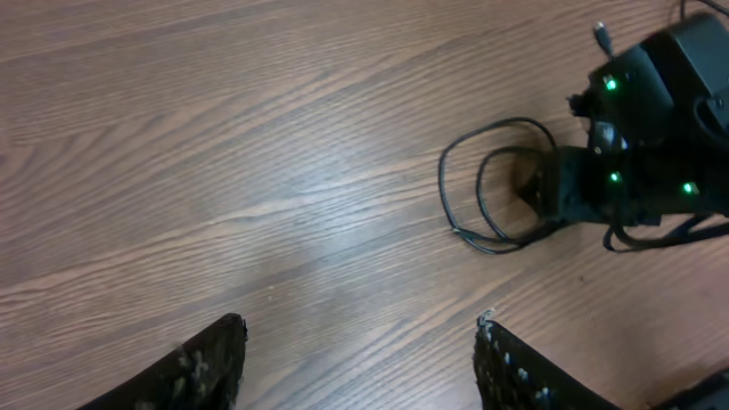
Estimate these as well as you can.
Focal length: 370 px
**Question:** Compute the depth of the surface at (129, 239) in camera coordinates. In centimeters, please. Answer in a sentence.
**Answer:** The z-distance from the camera to the surface at (129, 239) is 35.8 cm.

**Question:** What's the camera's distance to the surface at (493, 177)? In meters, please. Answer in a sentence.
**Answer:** In camera coordinates, the surface at (493, 177) has a depth of 0.430 m.

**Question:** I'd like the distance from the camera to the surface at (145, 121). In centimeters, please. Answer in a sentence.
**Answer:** From where the picture was taken, the surface at (145, 121) is about 37.4 cm away.

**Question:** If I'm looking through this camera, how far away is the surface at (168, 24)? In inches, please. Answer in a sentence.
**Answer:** The camera is separated from the surface at (168, 24) by 15.4 in.

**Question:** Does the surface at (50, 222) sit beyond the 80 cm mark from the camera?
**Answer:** no

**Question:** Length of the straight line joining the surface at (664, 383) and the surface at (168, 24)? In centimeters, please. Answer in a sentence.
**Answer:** From the surface at (664, 383) to the surface at (168, 24) it is 69.6 cm.

